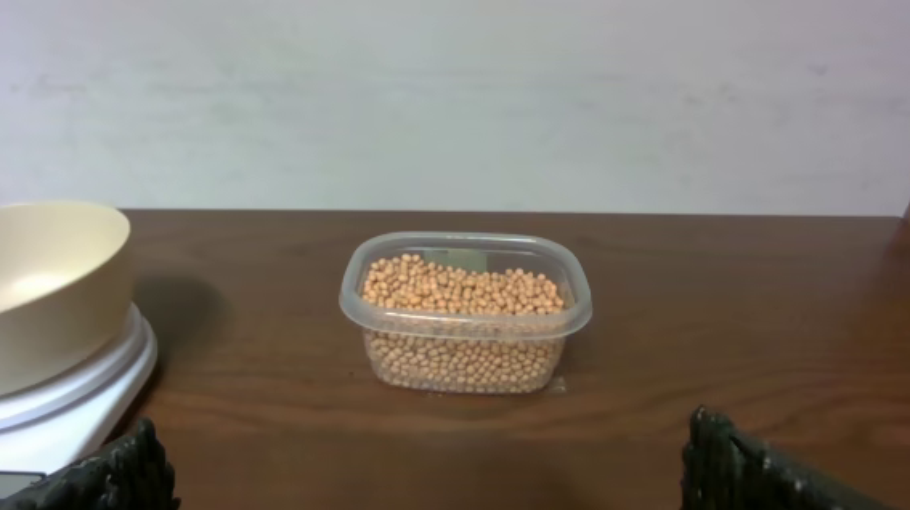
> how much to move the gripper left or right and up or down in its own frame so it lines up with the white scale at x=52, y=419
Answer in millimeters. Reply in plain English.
You'd move 214 millimeters left and 126 millimeters down.
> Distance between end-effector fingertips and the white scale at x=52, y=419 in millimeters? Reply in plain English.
Around 301 millimeters to the white scale at x=52, y=419.
